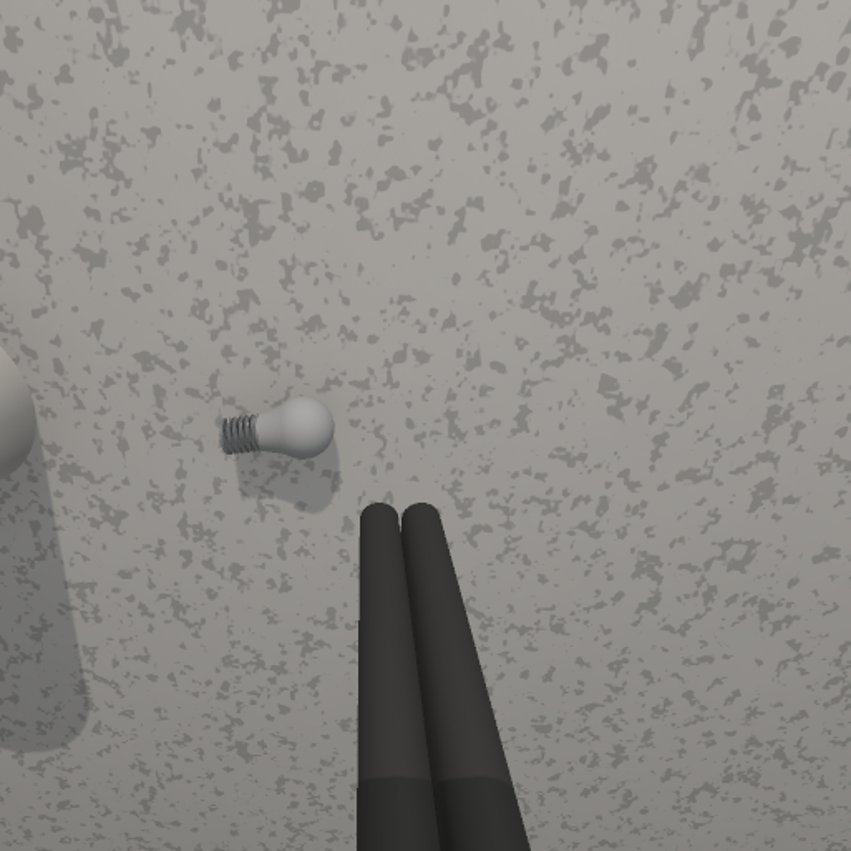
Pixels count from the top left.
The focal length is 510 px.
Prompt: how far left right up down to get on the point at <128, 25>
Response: 9.6 centimeters to the left and 14.4 centimeters up in the tool frame.

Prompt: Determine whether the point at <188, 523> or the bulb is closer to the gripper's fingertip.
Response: My pick is the bulb.

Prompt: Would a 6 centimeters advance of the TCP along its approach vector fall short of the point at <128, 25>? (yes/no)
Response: yes

